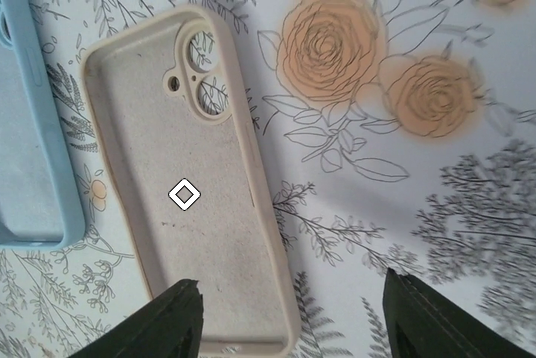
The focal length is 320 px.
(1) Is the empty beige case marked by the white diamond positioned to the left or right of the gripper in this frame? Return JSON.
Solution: {"result": "left"}
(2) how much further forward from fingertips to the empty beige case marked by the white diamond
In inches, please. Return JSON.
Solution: {"result_in": 2.5}
